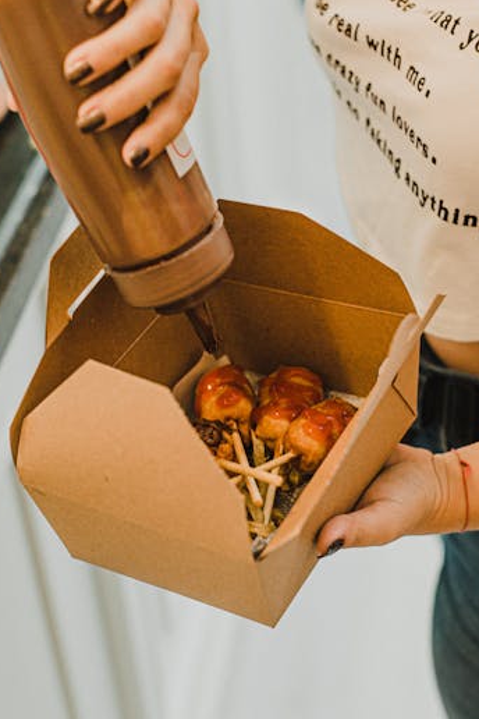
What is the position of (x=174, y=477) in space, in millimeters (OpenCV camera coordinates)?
(-35, 63, 658)

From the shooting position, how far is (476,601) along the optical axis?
1.09 metres

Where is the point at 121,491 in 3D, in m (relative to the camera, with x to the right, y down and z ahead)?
(-0.07, 0.07, 0.69)

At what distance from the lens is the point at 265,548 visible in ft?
2.24

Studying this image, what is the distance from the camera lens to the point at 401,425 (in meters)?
0.75

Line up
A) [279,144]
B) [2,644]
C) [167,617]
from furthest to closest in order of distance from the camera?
[279,144]
[167,617]
[2,644]

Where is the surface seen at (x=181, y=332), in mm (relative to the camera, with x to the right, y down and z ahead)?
(-43, -20, 911)

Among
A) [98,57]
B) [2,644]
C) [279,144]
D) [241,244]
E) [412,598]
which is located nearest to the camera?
[98,57]

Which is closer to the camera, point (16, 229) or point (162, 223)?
point (162, 223)

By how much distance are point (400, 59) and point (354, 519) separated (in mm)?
350

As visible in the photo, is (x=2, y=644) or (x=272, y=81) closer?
(x=2, y=644)

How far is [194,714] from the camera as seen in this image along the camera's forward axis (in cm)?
172

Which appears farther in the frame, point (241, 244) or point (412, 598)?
point (412, 598)

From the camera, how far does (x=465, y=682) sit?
44.1 inches

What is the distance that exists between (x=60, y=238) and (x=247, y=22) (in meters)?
0.95

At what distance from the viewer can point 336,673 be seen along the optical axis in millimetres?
1873

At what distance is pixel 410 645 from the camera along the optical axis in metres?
1.91

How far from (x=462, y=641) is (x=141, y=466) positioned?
0.55 m

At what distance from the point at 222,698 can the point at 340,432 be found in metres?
1.08

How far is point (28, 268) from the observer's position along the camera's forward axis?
3.66 ft

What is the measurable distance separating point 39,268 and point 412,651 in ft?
3.38

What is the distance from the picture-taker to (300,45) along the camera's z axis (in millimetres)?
2555

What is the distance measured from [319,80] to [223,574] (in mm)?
2258
